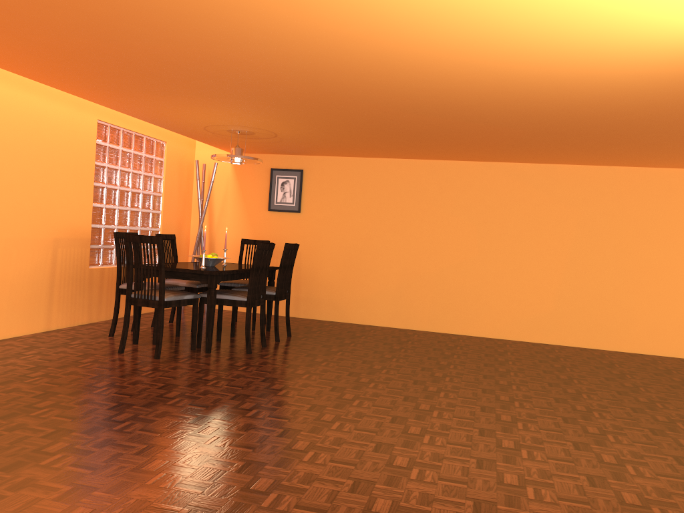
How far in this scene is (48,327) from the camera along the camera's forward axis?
4.56 meters

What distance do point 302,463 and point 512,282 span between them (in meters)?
3.95

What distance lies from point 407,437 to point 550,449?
24.8 inches

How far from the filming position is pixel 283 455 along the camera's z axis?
2.33 m

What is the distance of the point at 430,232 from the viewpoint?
19.4 feet

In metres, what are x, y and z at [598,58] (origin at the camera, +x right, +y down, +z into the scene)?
(1.10, -0.85, 2.54)

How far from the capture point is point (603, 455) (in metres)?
2.60

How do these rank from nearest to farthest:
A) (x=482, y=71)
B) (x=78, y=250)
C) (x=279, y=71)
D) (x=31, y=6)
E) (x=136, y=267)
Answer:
1. (x=31, y=6)
2. (x=482, y=71)
3. (x=279, y=71)
4. (x=136, y=267)
5. (x=78, y=250)

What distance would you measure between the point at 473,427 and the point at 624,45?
5.95 feet

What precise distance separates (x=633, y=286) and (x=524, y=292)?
3.18 feet

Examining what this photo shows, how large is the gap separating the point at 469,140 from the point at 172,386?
2930 mm

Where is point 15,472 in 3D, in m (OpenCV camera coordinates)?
(-1.10, 0.73, 2.00)

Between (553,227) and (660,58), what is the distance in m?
3.27

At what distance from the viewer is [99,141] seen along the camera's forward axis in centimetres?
500

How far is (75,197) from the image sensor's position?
4748 mm

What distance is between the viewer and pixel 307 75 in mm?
3125

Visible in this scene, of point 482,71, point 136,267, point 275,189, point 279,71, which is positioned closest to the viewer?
point 482,71

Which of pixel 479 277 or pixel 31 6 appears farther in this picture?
pixel 479 277

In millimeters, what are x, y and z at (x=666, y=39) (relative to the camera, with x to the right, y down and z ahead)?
(1242, -831, 2264)

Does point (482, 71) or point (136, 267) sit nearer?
point (482, 71)

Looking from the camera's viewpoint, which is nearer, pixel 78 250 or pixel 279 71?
pixel 279 71

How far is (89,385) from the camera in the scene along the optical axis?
124 inches

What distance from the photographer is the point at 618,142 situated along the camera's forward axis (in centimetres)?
436
